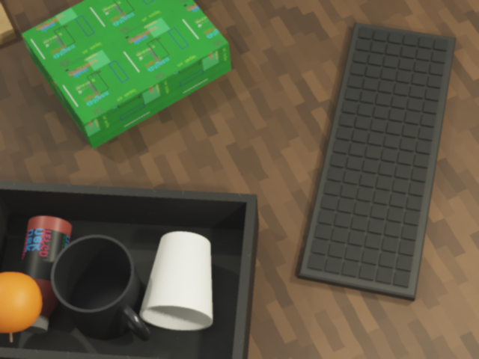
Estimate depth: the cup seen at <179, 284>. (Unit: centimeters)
~95.9 centimeters.
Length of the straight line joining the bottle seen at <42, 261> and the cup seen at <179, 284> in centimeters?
~16.1 centimeters.
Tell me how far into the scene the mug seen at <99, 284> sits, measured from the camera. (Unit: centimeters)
~103.9 centimeters.
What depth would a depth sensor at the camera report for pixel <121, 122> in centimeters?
~112.3 centimeters.
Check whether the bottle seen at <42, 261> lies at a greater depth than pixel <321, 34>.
No.
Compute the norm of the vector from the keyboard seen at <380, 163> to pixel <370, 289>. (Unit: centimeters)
~15.8 centimeters.
